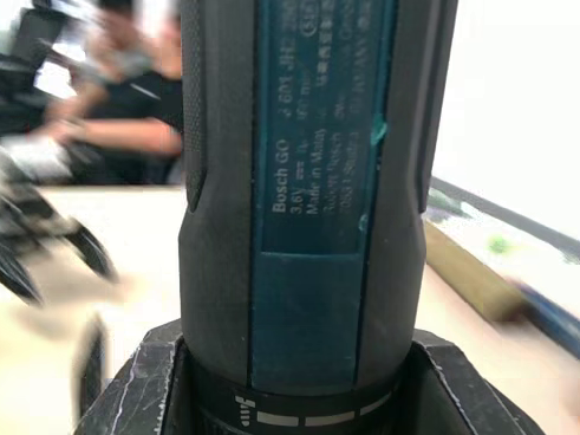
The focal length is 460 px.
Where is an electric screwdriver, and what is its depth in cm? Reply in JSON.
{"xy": [315, 95], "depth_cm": 5.5}
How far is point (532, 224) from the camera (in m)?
0.728
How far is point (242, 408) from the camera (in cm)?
7.0
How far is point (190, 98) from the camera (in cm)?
6.2
